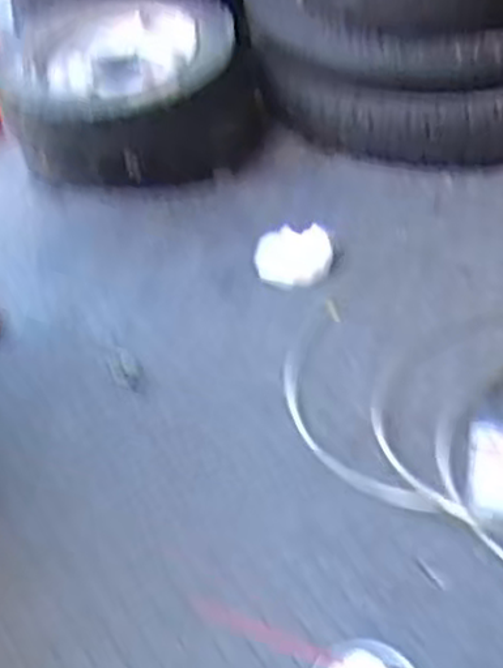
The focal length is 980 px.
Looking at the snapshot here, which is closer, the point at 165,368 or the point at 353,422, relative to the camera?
the point at 353,422

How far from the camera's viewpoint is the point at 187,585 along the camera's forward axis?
81.9cm

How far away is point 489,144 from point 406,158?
0.105m

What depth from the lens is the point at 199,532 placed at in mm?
859

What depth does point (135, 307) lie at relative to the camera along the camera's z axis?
1095mm

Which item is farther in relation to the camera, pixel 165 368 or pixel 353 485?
pixel 165 368

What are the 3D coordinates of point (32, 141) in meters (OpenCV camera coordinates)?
(-0.269, -0.237, 1.236)

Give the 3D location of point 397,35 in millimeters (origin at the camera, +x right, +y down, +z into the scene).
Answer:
(182, -367, 1213)

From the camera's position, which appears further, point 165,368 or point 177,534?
point 165,368

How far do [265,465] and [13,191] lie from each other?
557 millimetres

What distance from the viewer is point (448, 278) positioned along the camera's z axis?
42.36 inches

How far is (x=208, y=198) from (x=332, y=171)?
0.165 metres

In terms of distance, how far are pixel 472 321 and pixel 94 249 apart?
0.442 m

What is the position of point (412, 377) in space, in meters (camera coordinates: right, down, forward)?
(0.162, 0.044, 0.975)

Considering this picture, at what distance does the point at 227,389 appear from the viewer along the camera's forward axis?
100.4cm

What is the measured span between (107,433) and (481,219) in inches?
19.43

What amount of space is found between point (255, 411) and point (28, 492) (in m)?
0.230

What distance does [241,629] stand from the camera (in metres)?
0.773

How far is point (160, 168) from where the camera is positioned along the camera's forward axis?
1.253m

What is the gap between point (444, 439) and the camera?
2.950 ft

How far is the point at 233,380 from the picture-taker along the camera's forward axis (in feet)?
3.321
